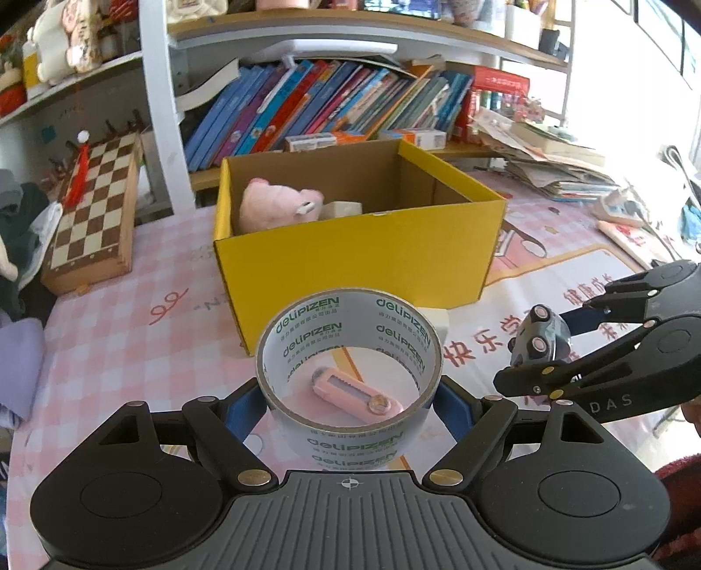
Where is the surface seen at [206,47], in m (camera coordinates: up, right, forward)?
(0.575, -0.327, 0.515)

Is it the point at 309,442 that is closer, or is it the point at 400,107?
the point at 309,442

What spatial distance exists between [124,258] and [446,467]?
0.436m

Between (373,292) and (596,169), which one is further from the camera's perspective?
(596,169)

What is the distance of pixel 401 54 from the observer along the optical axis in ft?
2.061

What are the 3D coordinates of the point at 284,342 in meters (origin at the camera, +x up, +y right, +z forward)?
(-0.019, -0.032, 0.152)

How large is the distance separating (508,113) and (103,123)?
3.261 feet

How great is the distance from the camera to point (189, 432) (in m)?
0.081

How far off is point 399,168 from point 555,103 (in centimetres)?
64.7

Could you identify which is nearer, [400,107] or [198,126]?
[198,126]

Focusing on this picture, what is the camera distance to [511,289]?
0.346 m

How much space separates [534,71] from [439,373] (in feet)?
3.296

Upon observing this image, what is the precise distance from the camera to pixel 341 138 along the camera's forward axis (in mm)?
557

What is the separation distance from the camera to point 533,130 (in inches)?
21.21

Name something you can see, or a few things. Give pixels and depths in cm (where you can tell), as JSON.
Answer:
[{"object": "yellow box", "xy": [358, 258], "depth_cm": 24.1}, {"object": "tape roll", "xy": [348, 350]}]

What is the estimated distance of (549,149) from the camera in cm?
50.8

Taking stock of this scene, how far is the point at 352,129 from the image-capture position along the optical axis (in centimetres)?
60.4

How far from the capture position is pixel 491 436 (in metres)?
0.073
